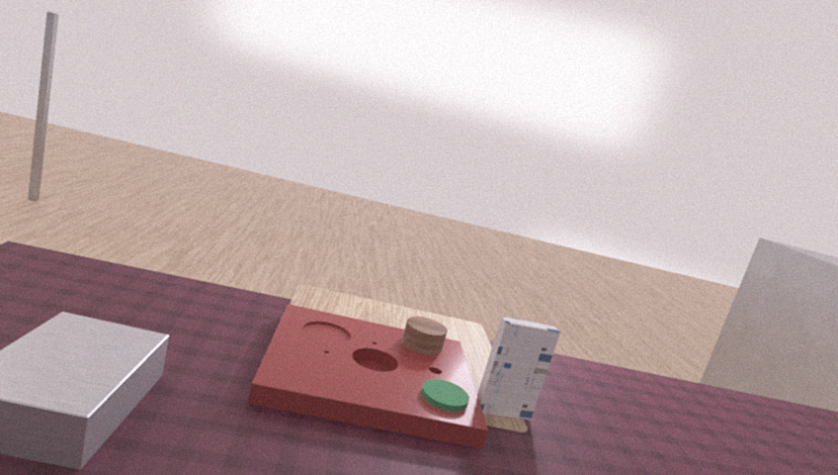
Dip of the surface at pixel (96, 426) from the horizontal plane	90°
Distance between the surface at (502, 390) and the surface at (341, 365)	0.16 metres
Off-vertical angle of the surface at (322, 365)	90°
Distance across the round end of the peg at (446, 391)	0.05 metres
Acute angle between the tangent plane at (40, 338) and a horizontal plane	0°
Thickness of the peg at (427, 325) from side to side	0.05 metres
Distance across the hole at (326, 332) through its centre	0.05 metres
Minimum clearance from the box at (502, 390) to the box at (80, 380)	0.29 metres
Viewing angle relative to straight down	77°
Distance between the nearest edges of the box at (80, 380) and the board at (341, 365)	0.08 metres
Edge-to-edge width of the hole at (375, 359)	0.05 metres
